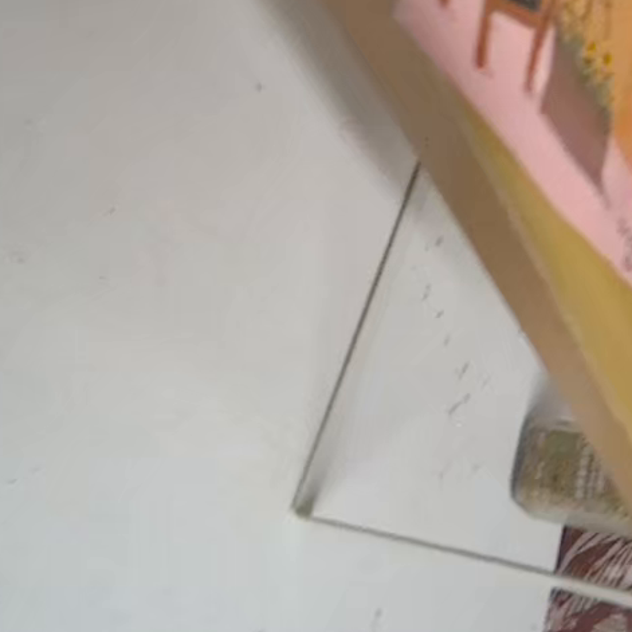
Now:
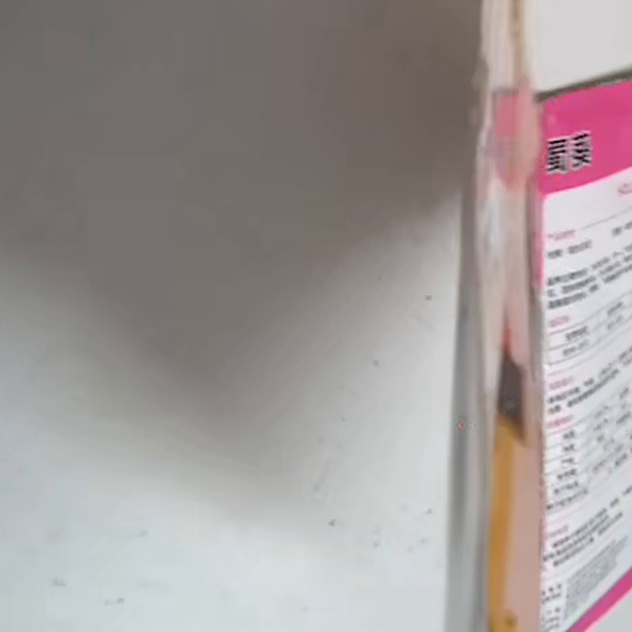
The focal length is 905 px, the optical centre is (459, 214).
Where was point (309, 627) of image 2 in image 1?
out of view
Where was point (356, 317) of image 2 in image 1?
out of view
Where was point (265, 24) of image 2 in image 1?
out of view
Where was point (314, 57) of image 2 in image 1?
out of view
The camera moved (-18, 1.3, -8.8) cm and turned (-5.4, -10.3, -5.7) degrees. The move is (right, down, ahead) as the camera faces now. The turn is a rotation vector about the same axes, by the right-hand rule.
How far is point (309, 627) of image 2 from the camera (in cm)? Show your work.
Match in image 1: out of view, so can't triangulate
Depth ≈ 19.7 cm
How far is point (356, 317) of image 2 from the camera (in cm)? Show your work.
Match in image 1: out of view, so can't triangulate
Depth ≈ 19.5 cm
